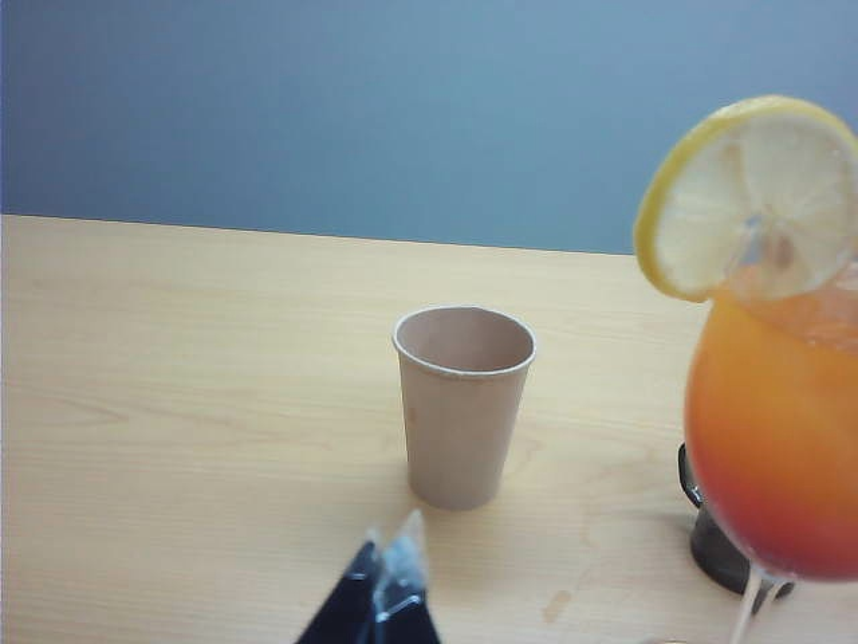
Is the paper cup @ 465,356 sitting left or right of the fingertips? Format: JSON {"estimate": "right"}
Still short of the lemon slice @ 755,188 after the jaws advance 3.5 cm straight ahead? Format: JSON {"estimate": true}
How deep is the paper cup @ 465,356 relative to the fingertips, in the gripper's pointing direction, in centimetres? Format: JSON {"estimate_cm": 23.2}
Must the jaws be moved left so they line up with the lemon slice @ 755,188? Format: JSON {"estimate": false}
